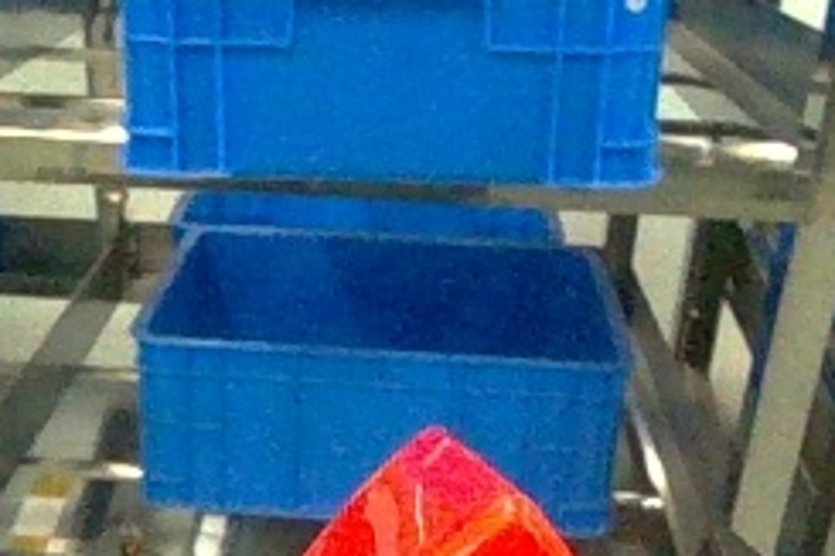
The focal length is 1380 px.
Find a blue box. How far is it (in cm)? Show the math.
Position in the image: (305, 356)
Opposite edges: (142, 367), (622, 394)
Size in pixels = √((622 − 142)² + (394 − 367)²) = 481 px
Actual size ≈ 40.5 cm
Distance = focal length × actual size ÷ size in pixels = 1380 × 40.5 ÷ 481 = 116.2 cm
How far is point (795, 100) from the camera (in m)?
1.037
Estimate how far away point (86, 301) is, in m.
1.628
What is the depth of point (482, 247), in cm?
142.8
